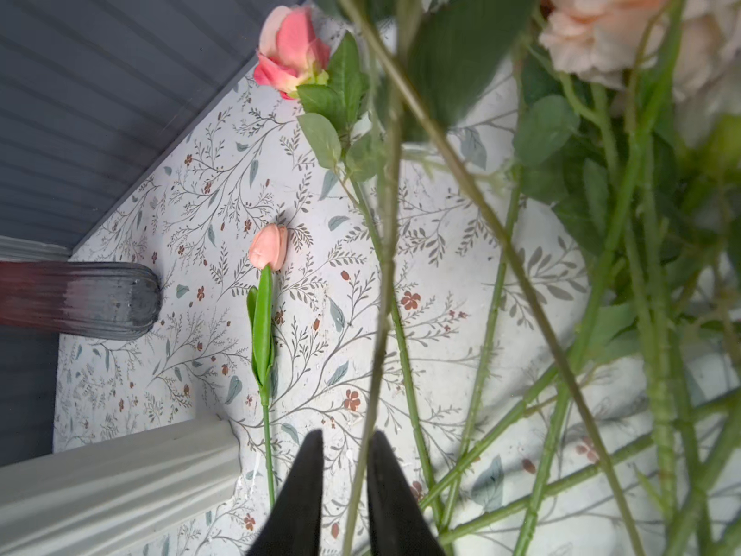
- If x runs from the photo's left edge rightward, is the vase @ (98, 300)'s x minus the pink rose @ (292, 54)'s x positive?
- No.
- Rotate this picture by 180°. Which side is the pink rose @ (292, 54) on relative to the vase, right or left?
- Left.
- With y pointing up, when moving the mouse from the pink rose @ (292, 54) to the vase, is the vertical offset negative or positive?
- Negative.
